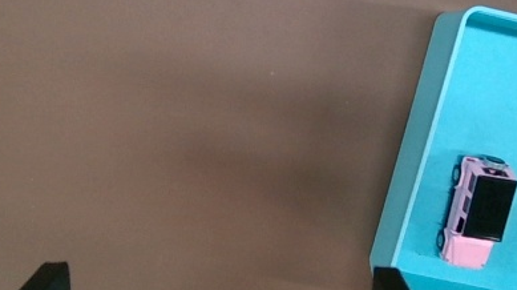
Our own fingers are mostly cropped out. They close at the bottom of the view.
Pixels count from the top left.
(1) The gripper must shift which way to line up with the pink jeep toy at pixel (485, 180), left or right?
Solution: right
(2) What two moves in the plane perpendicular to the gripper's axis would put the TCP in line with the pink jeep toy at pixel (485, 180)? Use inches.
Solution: right 9.7, down 2.8
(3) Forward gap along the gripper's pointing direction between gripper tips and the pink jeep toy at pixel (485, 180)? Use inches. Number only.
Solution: 13.9
